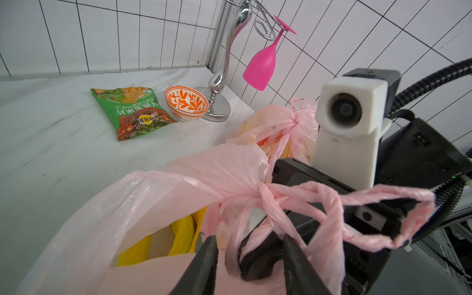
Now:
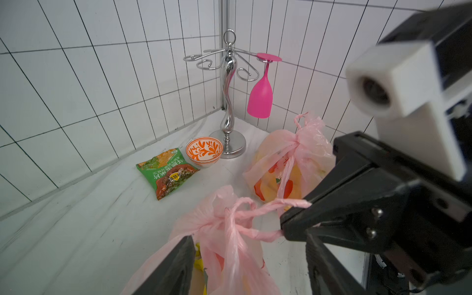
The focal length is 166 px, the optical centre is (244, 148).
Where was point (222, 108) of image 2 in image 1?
[207, 66]
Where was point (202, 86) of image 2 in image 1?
[193, 30]
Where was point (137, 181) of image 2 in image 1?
[90, 110]
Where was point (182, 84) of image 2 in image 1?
[171, 15]
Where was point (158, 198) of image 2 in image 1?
[120, 138]
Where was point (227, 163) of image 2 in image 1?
[208, 125]
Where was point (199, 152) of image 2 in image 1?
[177, 102]
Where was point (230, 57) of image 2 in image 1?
[247, 4]
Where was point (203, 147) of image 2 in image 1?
[184, 99]
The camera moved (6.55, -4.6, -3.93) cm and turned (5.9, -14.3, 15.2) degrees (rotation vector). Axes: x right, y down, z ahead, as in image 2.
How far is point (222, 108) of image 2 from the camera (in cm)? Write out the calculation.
In image 1: (207, 66)
Lens distortion: small, but non-square pixels can throw off triangulation
Estimated depth ≈ 87.9 cm
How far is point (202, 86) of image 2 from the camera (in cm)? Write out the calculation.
In image 1: (193, 30)
Lens distortion: small, but non-square pixels can throw off triangulation
Estimated depth ≈ 72.8 cm
